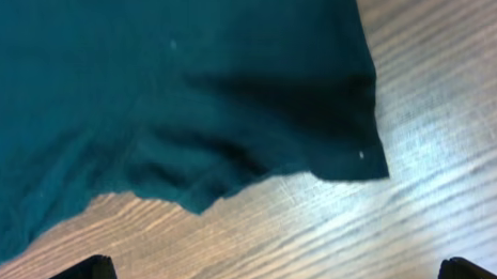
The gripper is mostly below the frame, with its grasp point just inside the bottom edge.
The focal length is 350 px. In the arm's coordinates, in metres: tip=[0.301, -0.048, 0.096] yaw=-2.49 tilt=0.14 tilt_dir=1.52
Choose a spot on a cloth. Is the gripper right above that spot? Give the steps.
Cloth: pixel (161, 78)
Spot straight below the gripper: (295, 113)
Offset right in the picture ~ -0.071 m
Offset up in the picture ~ 0.017 m
Picture right, in the arm's axes = (cos(yaw), sin(yaw)) = (cos(-2.49), sin(-2.49)) = (-0.795, -0.606)
Picture up, in the arm's axes = (-sin(yaw), cos(yaw)) = (0.606, -0.795)
Move = offset right * picture right + offset up * picture up = -0.071 * (-0.795, -0.606) + 0.017 * (0.606, -0.795) = (0.067, 0.030) m
Target = tip + move = (0.301, -0.048) + (0.067, 0.030) = (0.368, -0.018) m
Distance to move = sqrt(0.067**2 + 0.030**2) = 0.073 m
Lined up (within 0.02 m)? 0.073 >= 0.02, so no
